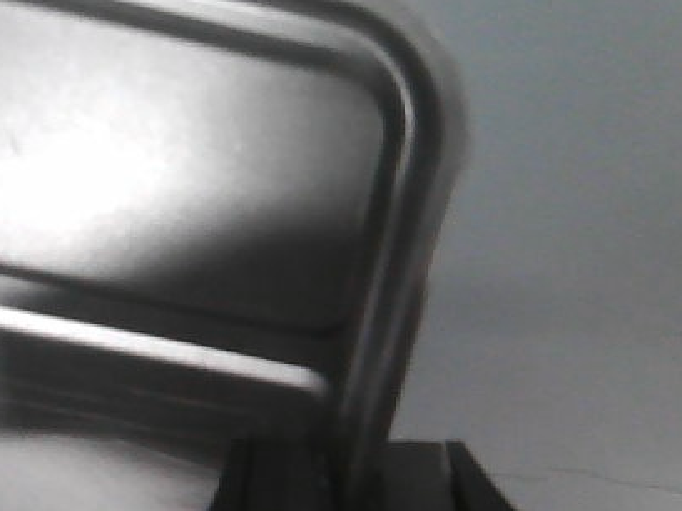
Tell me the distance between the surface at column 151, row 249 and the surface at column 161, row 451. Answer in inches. approx. 1.3 inches
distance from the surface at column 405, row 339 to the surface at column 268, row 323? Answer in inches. approx. 0.8 inches
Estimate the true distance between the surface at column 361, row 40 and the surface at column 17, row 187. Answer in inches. approx. 2.1 inches
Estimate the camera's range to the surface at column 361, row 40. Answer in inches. approx. 4.4 inches
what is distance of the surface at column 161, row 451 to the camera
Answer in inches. approx. 5.2 inches
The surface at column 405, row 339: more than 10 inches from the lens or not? nope
